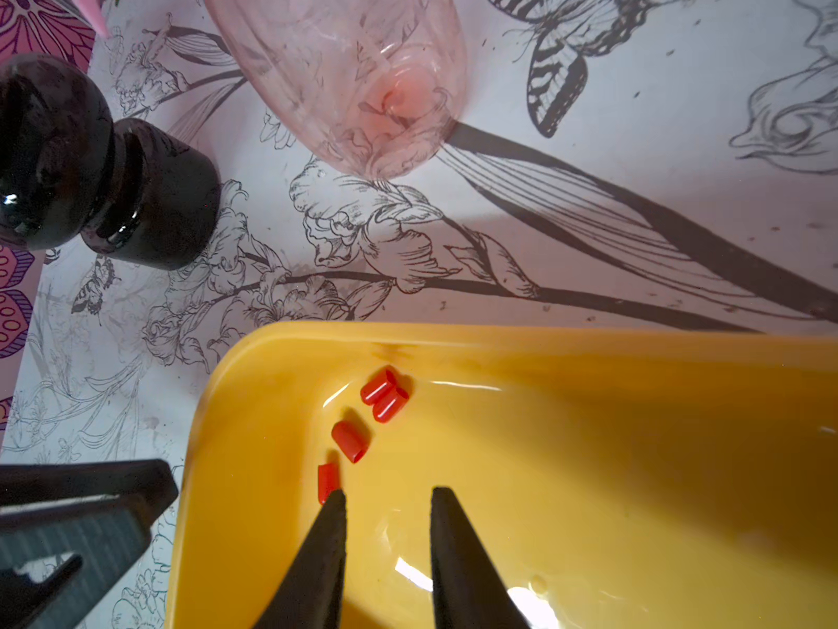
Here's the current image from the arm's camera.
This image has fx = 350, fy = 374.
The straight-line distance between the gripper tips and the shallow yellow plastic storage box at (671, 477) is 9.4 centimeters.
